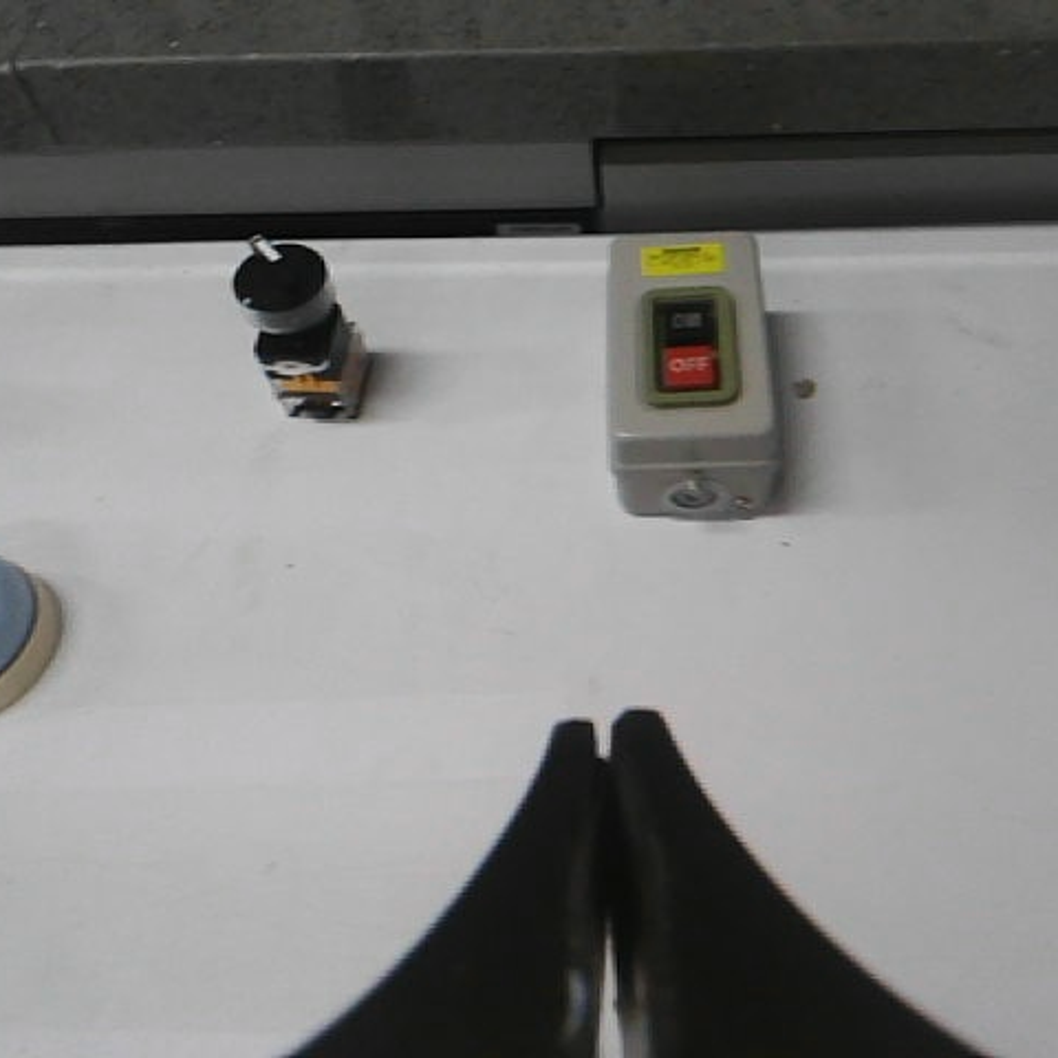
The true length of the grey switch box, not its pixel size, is 11 centimeters.
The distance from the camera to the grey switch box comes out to 37 centimeters.
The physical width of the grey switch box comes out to 6 centimeters.
